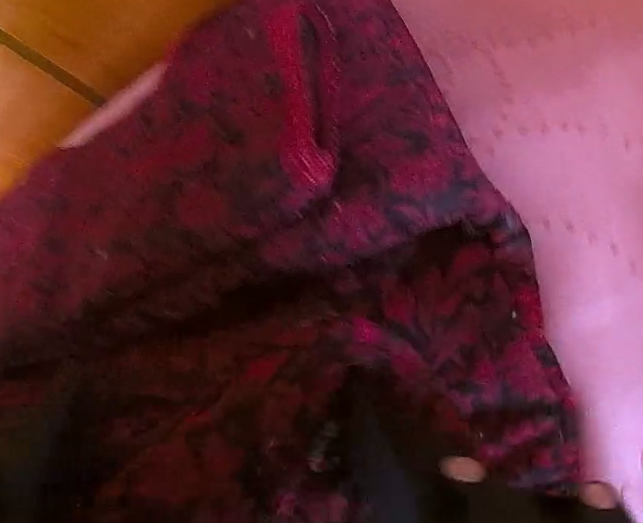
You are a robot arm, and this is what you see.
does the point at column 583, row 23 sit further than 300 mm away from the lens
No.
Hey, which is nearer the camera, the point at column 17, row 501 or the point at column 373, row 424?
The point at column 17, row 501.
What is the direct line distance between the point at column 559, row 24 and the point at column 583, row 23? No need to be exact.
11 mm.
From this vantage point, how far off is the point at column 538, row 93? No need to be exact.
173 mm.
